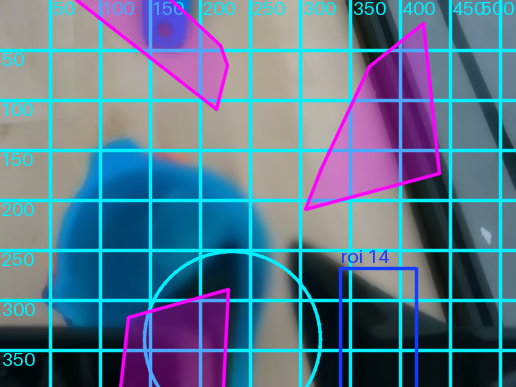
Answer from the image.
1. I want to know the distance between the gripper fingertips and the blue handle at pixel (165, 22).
188 millimeters
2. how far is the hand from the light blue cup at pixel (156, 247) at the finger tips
66 millimeters
